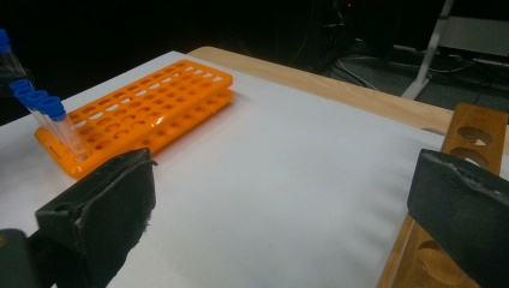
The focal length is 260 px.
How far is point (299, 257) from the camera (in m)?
0.226
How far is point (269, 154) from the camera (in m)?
0.326
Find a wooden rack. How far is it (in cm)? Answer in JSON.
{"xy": [473, 136], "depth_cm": 21.0}
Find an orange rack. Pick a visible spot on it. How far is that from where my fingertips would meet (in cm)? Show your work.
Where the fingertips would meet: pixel (274, 163), depth ≈ 11.2 cm
Orange rack: pixel (155, 108), depth ≈ 33.9 cm
Ahead = object depth - fingertip depth = 33.9 - 11.2 = 22.7 cm
Right of the fingertips ≈ -13.7 cm
Down from the fingertips ≈ -5.5 cm
Total distance = sqrt(ahead^2 + right^2 + down^2) = sqrt(22.7^2 + (-13.7)^2 + (-5.5)^2) = 27.1 cm
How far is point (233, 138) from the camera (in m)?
0.355
